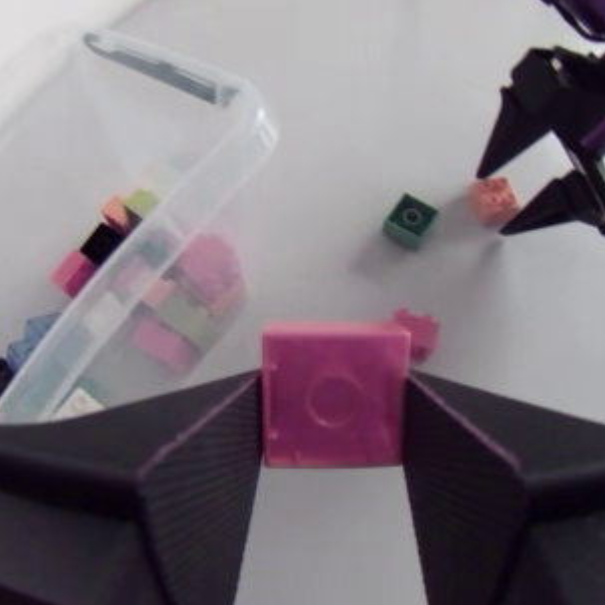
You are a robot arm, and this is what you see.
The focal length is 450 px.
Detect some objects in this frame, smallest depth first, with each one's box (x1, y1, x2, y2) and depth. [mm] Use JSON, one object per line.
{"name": "light green toy block", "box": [154, 288, 220, 351], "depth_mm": 261}
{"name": "light green toy block", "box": [124, 188, 160, 218], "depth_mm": 301}

